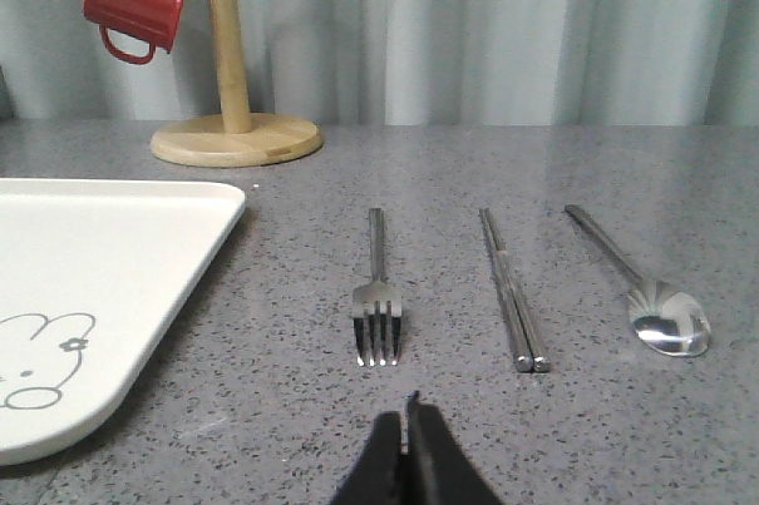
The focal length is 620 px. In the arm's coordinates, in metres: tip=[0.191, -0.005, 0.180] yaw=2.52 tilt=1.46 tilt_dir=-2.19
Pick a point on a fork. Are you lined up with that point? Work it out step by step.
Fork: at (374, 301)
Where the gripper would land if it went straight down: below the image
Error right in the image ≈ -0.017 m
Error up in the image ≈ 0.166 m
Image right, in the arm's axes = (cos(yaw), sin(yaw)) = (cos(2.52), sin(2.52)) = (-0.813, 0.582)
Image up, in the arm's axes = (-sin(yaw), cos(yaw)) = (-0.582, -0.813)
Move = error right × image right + error up × image up = -0.017 × (-0.813, 0.582) + 0.166 × (-0.582, -0.813) = (-0.083, -0.145) m
Goal = tip + move = (0.191, -0.005) + (-0.083, -0.145) = (0.108, -0.150) m
Length of the move = √((-0.083)² + (-0.145)²) = 0.167 m
Lined up (within 0.02 m)? 0.167 ≥ 0.02, so no
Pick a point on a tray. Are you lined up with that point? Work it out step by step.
Tray: at (104, 257)
Where the gripper would land if it went straight down: below the image
Error right in the image ≈ -0.174 m
Error up in the image ≈ 0.234 m
Image right, in the arm's axes = (cos(yaw), sin(yaw)) = (cos(2.52), sin(2.52)) = (-0.813, 0.582)
Image up, in the arm's axes = (-sin(yaw), cos(yaw)) = (-0.582, -0.813)
Move = error right × image right + error up × image up = -0.174 × (-0.813, 0.582) + 0.234 × (-0.582, -0.813) = (0.005, -0.292) m
Goal = tip + move = (0.191, -0.005) + (0.005, -0.292) = (0.196, -0.297) m
Length of the move = √(0.005² + (-0.292)²) = 0.292 m
Lined up (within 0.02 m)? 0.292 ≥ 0.02, so no
